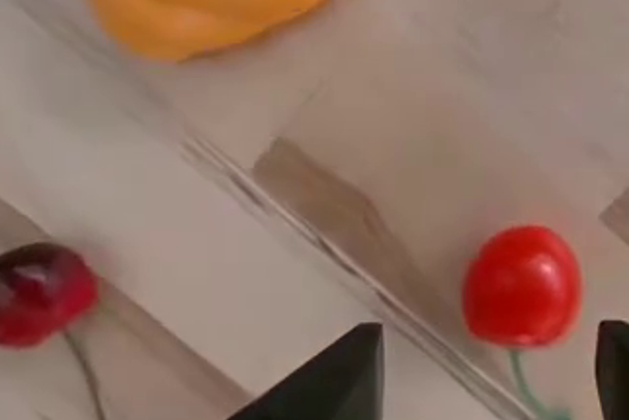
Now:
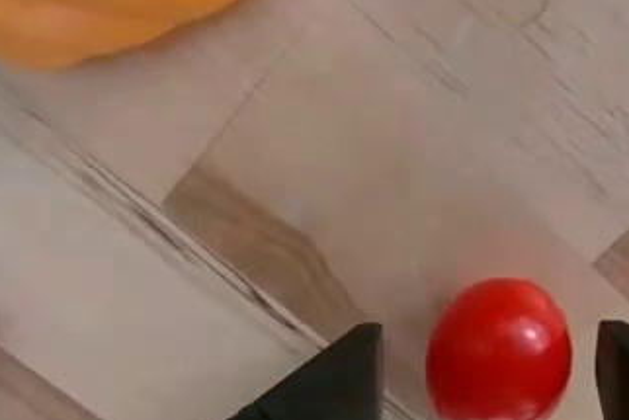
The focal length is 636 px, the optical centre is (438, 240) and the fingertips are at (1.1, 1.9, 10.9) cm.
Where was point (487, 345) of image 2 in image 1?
[511, 277]
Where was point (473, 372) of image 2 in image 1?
[500, 299]
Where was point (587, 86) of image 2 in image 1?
[591, 69]
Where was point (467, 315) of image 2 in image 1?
[495, 254]
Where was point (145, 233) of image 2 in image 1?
[237, 194]
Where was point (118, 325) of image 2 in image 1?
[213, 271]
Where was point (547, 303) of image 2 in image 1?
[562, 245]
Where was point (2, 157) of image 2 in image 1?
[129, 134]
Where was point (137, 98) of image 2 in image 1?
[234, 86]
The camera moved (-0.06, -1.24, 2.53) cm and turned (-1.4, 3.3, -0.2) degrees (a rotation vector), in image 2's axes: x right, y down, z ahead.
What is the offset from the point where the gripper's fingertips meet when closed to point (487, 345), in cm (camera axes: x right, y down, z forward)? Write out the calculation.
Same point in image 1: (511, 277)
Lens distortion: small
Corrected for the turn = (511, 277) rotated by (1.4, -3.3, 0.2) degrees = (474, 261)
Parallax in y = 261 − 345 = -84 px
Pixels from centre = 261 − 240 = 21 px
Depth = (focal length × move down − pixels from centre × move ahead) / parallax = (636 × (-1.24) − 21 × 2.53) / (-84) = (-788.64 − 53.13) / (-84) = -841.77 / (-84) = 10.0 cm
Right of the camera = (x − centre x) × depth / focal length = (487 − 438) × 10.0 / 636 = 0.8 cm
Down from the camera = (y − centre y) × depth / focal length = (345 − 240) × 10.0 / 636 = 1.7 cm
Offset = (right, down, depth) − fingertips = (0.8, 1.7, 10.0) − (1.1, 1.9, 10.9) = (-0.3, -0.2, -0.9) cm
Would closing now pinch that exact spot? yes
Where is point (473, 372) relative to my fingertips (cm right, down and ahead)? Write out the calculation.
Same point in image 1: (500, 299)
Lens distortion: small
Corrected for the turn = (500, 299) rotated by (1.4, -3.3, 0.2) degrees = (463, 283)
Parallax in y = 283 − 372 = -89 px
Pixels from centre = 283 − 240 = 43 px
Depth = (focal length × move down − pixels from centre × move ahead) / parallax = (636 × (-1.24) − 43 × 2.53) / (-89) = (-788.64 − 108.79) / (-89) = -897.43 / (-89) = 10.1 cm
Right of the camera = (x − centre x) × depth / focal length = (473 − 438) × 10.1 / 636 = 0.6 cm
Down from the camera = (y − centre y) × depth / focal length = (372 − 240) × 10.1 / 636 = 2.1 cm
Offset = (right, down, depth) − fingertips = (0.6, 2.1, 10.1) − (1.1, 1.9, 10.9) = (-0.5, 0.2, -0.8) cm
Would closing now pinch that exact spot? yes
